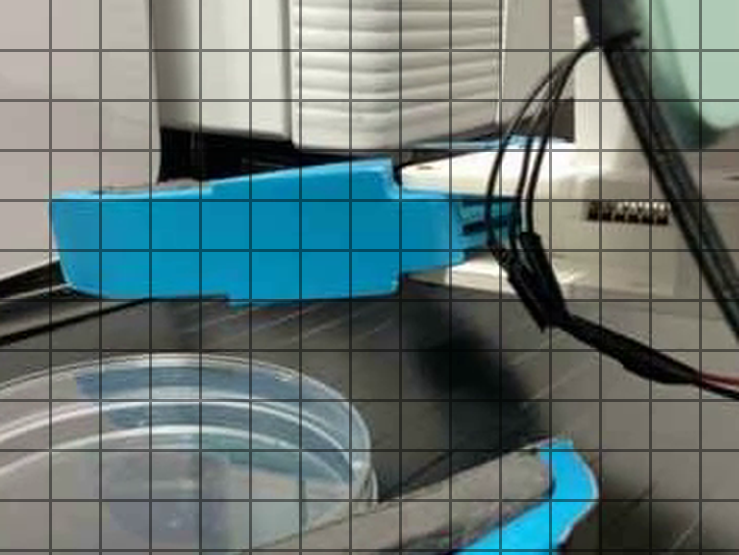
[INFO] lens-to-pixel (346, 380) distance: 28 cm.
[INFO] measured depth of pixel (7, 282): 34 cm.
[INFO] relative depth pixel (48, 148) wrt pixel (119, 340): 5 cm.
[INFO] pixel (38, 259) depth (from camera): 36 cm.
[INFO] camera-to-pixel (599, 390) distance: 28 cm.
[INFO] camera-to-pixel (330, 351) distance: 30 cm.
